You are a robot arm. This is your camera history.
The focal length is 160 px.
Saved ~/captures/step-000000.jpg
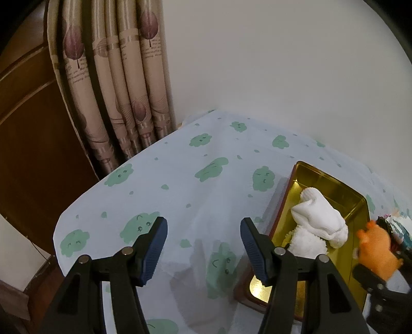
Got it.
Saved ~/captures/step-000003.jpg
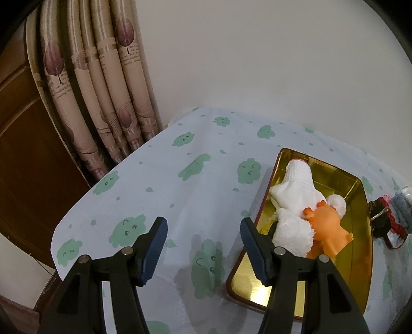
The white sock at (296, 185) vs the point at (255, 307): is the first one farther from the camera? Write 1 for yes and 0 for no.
1

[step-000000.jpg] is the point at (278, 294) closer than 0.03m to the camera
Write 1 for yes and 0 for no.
0

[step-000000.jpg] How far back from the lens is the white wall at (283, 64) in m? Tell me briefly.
Depth: 0.306m.

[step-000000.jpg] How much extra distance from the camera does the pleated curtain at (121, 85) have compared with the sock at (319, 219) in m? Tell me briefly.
Roughly 0.313m.

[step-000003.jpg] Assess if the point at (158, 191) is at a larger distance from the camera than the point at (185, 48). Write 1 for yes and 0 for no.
0

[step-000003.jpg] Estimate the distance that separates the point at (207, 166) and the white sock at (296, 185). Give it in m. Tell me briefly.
About 0.158m apart.

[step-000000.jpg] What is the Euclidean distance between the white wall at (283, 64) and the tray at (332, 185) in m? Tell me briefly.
0.330m

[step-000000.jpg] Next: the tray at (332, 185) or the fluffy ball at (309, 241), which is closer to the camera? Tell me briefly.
The fluffy ball, by the look of it.

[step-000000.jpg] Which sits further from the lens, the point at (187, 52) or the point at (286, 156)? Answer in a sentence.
I'd go with the point at (187, 52).

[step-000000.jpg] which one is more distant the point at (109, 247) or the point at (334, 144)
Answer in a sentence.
The farther one is the point at (334, 144).

